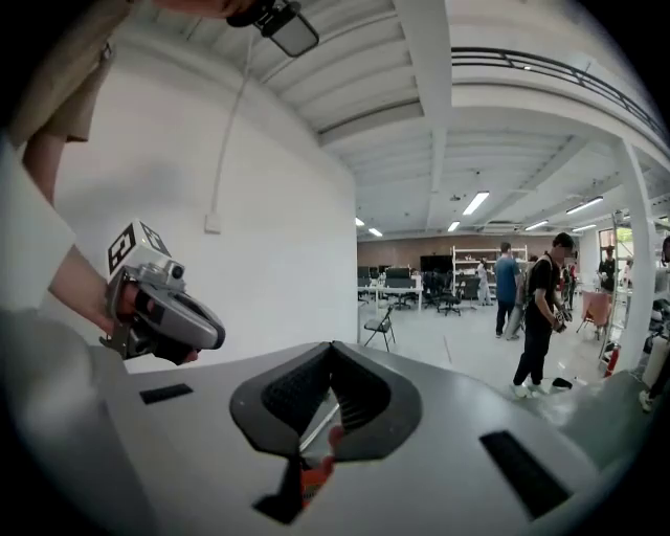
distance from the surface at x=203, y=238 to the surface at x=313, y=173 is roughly 1.20 metres
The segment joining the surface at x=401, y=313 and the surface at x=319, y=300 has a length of 3.52 metres.
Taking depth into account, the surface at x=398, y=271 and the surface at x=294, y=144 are 3.64 metres apart.
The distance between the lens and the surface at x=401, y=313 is 4.22 metres.
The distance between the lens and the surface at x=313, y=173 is 1.44 metres.
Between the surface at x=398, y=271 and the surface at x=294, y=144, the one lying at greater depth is the surface at x=398, y=271.
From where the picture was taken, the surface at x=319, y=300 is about 1.53 metres away.
